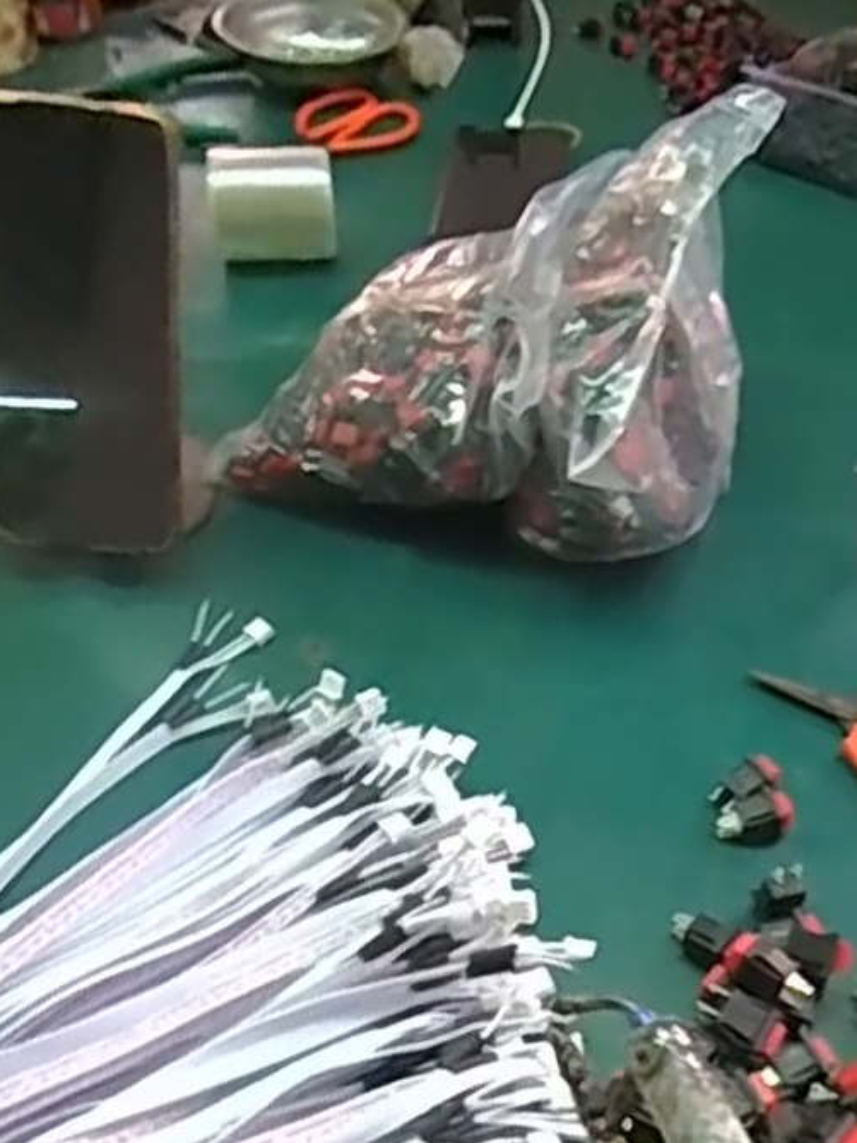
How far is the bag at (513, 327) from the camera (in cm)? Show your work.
Opposite edges: (215, 446), (735, 446)
Physical span: about 22.0 cm
Apparent span = 735 - 215 = 520 px
Focal length: about 1240 px
Depth = focal length * physical span / apparent span = 1240 * 22.0 / 520 = 52.5 cm
